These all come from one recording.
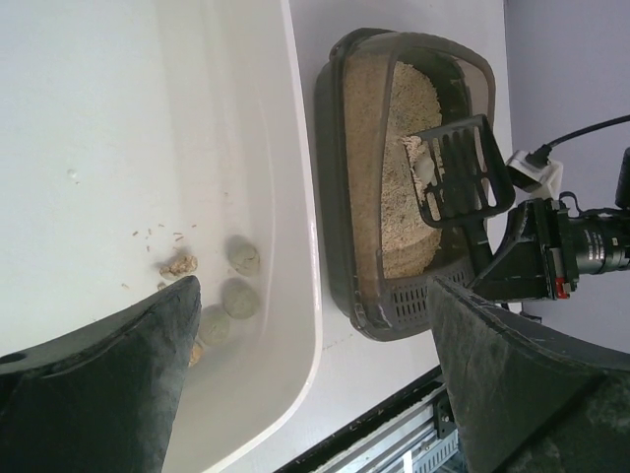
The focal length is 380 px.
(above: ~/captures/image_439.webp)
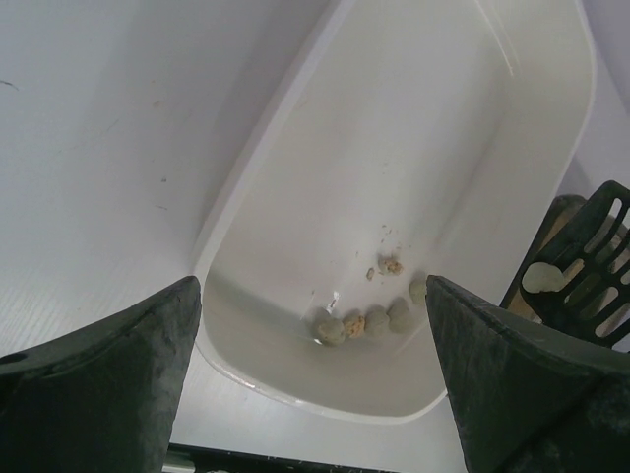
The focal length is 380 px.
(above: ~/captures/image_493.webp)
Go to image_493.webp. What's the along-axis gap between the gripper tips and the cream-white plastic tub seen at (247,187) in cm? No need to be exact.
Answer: 10 centimeters
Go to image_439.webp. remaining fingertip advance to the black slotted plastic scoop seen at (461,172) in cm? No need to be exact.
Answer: 24 centimeters
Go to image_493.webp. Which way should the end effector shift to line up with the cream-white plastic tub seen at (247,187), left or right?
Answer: left
